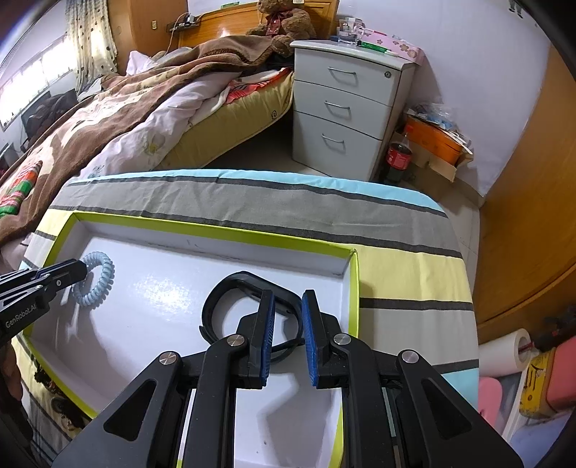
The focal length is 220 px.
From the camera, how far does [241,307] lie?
142 mm

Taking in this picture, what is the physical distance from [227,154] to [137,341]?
1.01m

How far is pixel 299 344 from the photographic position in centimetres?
12.3

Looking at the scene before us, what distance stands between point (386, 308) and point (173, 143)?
0.60 metres

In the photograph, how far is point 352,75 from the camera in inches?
21.75

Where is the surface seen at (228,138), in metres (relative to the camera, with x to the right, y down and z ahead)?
(-0.194, -0.348, 0.671)

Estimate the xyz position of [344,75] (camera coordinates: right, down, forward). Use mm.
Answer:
(193, -554, 566)

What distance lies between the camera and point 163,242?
0.528ft

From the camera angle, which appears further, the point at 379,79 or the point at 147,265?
the point at 379,79

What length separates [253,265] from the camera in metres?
0.16

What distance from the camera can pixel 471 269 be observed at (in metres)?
0.71

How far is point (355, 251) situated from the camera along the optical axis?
0.428ft

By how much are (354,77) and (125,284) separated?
31.02 inches

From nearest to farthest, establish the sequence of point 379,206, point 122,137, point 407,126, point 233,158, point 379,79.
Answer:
1. point 379,206
2. point 122,137
3. point 379,79
4. point 407,126
5. point 233,158

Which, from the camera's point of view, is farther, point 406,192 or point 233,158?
point 233,158

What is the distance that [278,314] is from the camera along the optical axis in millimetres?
141

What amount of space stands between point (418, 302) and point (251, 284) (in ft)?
0.41
